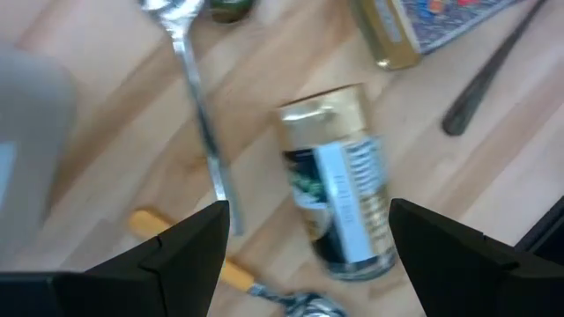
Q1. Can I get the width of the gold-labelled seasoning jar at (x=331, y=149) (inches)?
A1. 2.1 inches

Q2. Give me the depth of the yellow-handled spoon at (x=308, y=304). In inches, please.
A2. 8.8 inches

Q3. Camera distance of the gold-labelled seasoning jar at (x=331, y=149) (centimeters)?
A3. 14.5 centimeters

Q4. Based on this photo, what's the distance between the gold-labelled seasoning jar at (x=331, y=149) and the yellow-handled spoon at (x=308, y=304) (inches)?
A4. 5.6 inches

